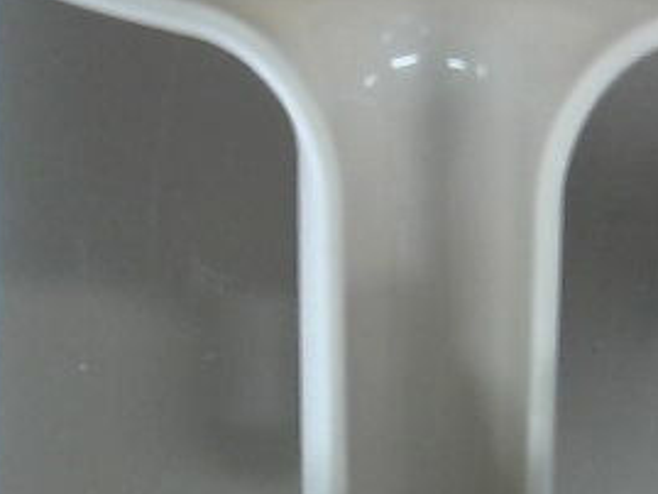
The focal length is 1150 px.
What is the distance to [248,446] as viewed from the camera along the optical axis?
0.839ft

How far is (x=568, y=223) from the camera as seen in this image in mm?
247

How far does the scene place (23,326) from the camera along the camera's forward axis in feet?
0.82

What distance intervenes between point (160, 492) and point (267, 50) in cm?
14.1

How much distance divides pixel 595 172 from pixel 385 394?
0.11 m

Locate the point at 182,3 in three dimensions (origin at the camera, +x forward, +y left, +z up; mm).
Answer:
(147, 18, 30)

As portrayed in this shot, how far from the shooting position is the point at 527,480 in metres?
0.14

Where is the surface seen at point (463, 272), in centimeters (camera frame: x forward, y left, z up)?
(15.0, -1.8, -0.3)

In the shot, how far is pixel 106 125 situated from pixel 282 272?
0.05 metres

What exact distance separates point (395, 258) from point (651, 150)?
0.11m

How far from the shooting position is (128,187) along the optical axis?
0.24 m

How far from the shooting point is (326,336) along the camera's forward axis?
146 mm

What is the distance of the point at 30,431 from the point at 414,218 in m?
0.14

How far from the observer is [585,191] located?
0.25 metres

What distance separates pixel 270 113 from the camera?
0.24 meters

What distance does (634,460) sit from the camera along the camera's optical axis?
259 millimetres

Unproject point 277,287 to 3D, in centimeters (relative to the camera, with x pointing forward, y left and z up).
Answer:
(24.9, 1.1, -0.9)

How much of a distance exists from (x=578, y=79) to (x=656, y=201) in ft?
0.35
